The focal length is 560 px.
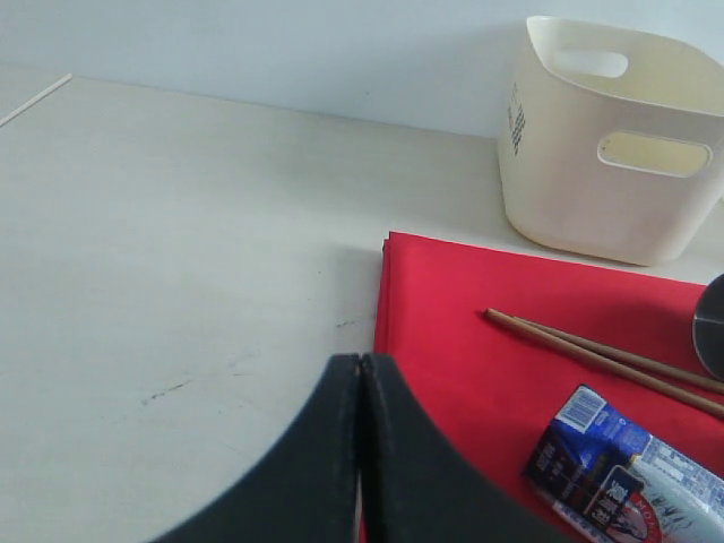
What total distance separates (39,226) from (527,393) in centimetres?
37.7

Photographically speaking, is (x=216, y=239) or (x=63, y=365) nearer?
(x=63, y=365)

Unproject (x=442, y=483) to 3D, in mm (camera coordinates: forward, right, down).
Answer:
(71, 11, 30)

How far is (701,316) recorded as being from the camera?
38.5 cm

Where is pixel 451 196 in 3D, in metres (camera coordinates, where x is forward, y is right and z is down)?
(0.556, 0.092, -0.050)

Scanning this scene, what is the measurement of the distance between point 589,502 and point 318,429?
230mm

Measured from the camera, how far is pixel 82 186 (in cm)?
48.7

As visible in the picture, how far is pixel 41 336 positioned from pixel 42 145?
0.867 ft

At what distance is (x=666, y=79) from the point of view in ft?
1.97

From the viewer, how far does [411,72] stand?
64.6 cm

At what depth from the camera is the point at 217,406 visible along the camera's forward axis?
0.32 m

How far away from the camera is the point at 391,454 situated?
0.08 metres

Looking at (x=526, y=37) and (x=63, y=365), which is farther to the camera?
(x=526, y=37)

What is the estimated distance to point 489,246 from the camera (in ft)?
1.61

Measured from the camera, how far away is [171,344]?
0.35 meters

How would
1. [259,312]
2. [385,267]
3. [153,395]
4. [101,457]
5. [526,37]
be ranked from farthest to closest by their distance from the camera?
[526,37], [385,267], [259,312], [153,395], [101,457]

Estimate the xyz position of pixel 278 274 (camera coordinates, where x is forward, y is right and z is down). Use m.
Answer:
(0.423, -0.062, 0.021)

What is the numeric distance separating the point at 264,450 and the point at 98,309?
0.15 m

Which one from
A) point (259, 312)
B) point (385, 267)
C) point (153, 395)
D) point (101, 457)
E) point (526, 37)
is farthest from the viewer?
point (526, 37)

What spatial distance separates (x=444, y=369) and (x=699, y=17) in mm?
508

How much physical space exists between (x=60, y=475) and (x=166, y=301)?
132mm

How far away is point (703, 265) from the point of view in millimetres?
504

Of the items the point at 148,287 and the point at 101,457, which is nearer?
the point at 101,457
